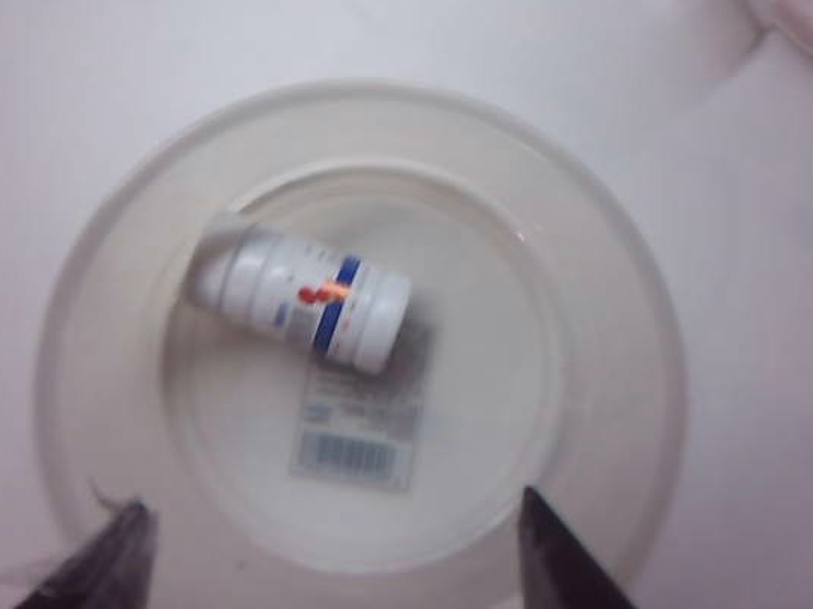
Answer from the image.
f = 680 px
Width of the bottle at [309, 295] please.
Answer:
3.0 centimeters
